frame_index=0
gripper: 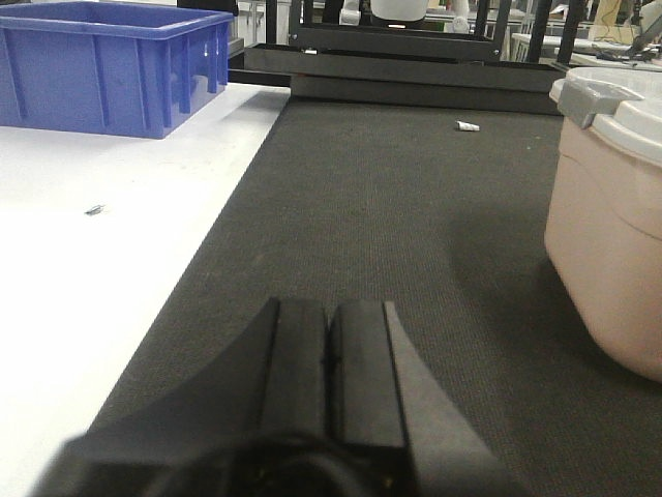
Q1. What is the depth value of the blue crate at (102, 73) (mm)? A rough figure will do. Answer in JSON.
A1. {"result_mm": 716}

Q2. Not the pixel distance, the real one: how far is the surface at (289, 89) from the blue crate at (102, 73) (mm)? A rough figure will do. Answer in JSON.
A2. {"result_mm": 437}

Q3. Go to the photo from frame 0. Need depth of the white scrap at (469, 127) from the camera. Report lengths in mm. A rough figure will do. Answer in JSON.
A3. {"result_mm": 864}

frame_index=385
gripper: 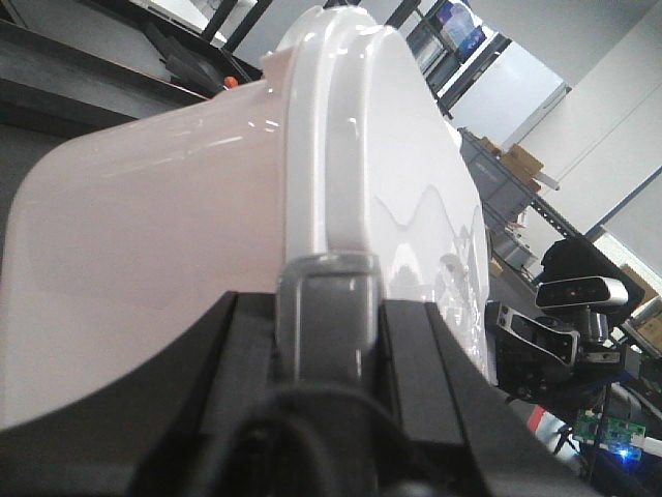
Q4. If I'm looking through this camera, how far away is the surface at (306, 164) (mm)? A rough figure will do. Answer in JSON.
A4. {"result_mm": 114}

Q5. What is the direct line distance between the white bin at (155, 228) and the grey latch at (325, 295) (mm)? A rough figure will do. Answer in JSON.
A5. {"result_mm": 76}

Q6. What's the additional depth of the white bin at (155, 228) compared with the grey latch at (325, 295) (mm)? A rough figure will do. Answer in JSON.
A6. {"result_mm": 56}

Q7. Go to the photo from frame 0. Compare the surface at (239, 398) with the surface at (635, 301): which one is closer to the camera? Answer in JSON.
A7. {"result": "surface at (239, 398)"}

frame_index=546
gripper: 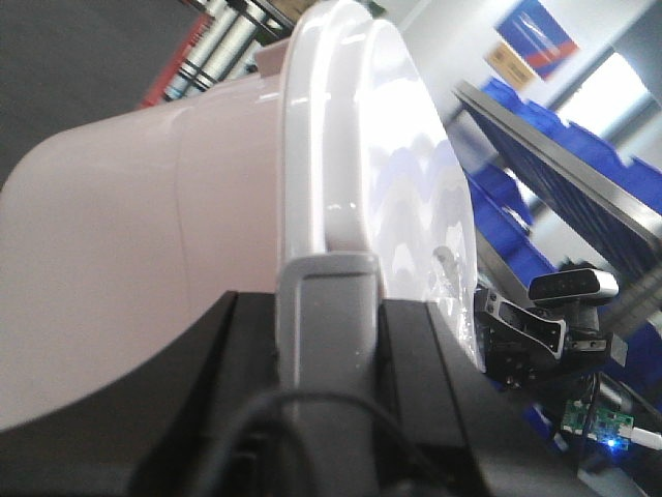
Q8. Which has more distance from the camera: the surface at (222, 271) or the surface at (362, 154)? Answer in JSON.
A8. {"result": "surface at (222, 271)"}

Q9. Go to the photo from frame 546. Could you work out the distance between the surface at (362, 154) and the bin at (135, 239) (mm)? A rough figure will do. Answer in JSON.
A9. {"result_mm": 79}

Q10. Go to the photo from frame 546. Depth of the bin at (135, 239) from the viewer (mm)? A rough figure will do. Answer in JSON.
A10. {"result_mm": 154}

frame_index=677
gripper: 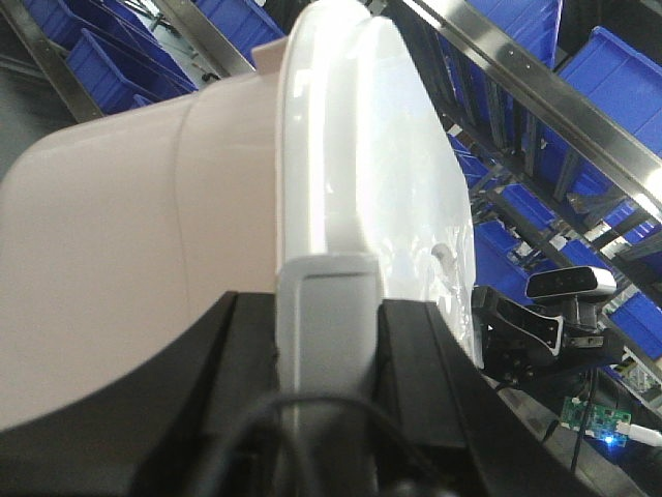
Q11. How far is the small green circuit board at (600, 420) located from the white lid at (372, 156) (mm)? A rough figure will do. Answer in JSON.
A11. {"result_mm": 427}

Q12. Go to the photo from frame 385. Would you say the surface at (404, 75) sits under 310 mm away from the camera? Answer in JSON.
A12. {"result": true}

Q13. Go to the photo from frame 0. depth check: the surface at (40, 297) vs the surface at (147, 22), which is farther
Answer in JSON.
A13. {"result": "surface at (147, 22)"}

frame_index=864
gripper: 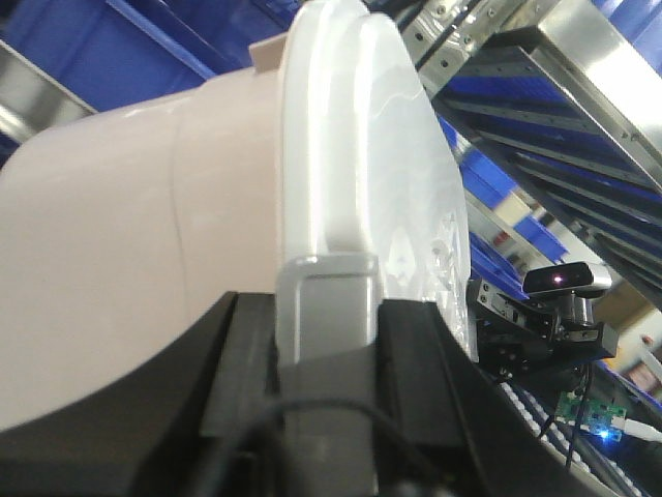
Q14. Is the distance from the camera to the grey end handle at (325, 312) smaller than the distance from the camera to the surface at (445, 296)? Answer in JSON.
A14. {"result": true}

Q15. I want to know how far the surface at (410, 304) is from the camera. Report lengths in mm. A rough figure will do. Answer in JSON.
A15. {"result_mm": 105}

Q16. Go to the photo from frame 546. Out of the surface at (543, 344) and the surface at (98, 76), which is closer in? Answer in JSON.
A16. {"result": "surface at (543, 344)"}

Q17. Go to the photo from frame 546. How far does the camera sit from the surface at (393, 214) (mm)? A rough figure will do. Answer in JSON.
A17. {"result_mm": 142}

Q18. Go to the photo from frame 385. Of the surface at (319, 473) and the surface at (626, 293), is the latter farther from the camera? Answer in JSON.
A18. {"result": true}

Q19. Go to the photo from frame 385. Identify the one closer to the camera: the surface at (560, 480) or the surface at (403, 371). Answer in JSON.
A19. {"result": "surface at (560, 480)"}

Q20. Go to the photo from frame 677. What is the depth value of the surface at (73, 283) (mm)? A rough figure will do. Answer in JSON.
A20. {"result_mm": 184}

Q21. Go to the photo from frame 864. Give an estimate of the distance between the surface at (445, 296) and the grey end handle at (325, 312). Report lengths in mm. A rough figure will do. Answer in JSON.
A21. {"result_mm": 121}

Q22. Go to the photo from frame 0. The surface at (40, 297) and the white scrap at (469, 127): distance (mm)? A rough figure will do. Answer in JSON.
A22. {"result_mm": 700}

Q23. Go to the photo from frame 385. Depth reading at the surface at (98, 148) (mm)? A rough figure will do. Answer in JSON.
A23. {"result_mm": 166}

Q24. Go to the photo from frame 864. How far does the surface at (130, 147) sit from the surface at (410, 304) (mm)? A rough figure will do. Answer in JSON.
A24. {"result_mm": 109}

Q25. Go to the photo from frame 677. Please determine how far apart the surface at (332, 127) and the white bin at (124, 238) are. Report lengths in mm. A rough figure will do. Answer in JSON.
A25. {"result_mm": 90}

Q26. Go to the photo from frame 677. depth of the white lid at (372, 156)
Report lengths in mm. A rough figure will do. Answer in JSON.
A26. {"result_mm": 139}

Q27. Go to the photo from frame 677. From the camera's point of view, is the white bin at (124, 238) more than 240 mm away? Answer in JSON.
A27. {"result": false}

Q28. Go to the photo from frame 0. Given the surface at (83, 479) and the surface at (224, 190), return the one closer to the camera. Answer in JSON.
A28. {"result": "surface at (83, 479)"}

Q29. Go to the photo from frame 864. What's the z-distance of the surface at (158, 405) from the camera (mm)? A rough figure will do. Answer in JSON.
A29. {"result_mm": 71}

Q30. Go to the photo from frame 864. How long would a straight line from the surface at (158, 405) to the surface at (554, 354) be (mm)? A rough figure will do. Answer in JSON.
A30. {"result_mm": 425}

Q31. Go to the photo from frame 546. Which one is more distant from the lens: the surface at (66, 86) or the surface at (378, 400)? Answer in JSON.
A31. {"result": "surface at (66, 86)"}

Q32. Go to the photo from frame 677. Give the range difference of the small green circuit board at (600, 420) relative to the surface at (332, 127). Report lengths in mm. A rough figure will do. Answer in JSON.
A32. {"result_mm": 320}

